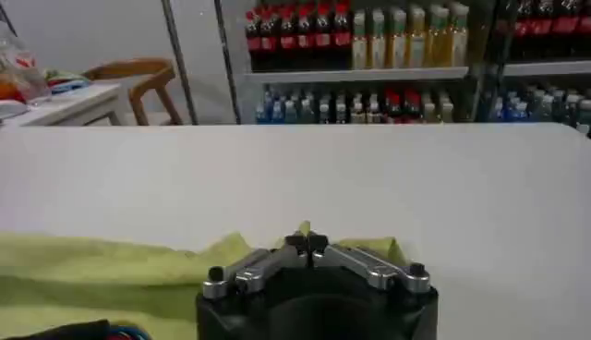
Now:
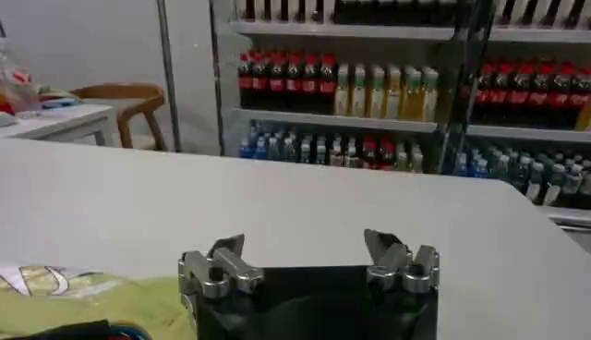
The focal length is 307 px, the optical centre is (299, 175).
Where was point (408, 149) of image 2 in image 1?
[436, 98]
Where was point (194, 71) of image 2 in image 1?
[201, 39]
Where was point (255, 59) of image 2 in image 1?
[262, 17]
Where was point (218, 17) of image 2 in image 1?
out of view
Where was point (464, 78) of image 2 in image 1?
[501, 9]
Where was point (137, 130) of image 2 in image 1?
[151, 108]
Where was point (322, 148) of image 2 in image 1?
[342, 107]
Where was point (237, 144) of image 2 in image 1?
[253, 112]
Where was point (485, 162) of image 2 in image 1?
[524, 104]
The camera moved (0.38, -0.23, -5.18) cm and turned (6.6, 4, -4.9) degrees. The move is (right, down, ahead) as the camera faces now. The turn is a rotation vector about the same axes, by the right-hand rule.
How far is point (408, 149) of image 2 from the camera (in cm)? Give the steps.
Match in image 1: (436, 98)
Lens distortion: small
Without the rotation = (436, 98) rotated by (-6.6, -4, 4.9) degrees = (413, 147)
Parallax in x = 413 - 408 = 5 px, too small to triangulate
Depth by eye ≈ 145.2 cm
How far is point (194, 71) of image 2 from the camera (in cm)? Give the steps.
Match in image 1: (201, 39)
Lens distortion: small
Without the rotation = (201, 39) rotated by (-6.6, -4, 4.9) degrees = (192, 68)
Parallax in y = 68 - 71 = -3 px, too small to triangulate
Depth by eye ≈ 193.9 cm
